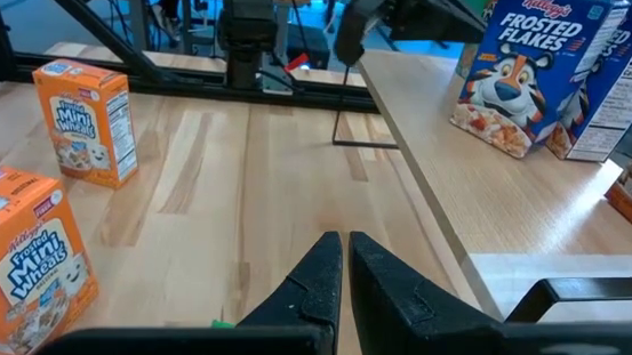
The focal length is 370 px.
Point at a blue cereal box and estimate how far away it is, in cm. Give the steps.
Position in the image: (553, 23)
Endpoints: (486, 32), (580, 84)
Span in the image = sqrt((580 - 486)**2 + (84 - 32)**2) = 107 px
True span ~ 8.0 cm
Distance = focal length * true span / span in the image = 370 * 8.0 / 107 = 27.7 cm
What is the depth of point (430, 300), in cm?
6.6
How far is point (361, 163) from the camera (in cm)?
53.5
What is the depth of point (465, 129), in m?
0.329
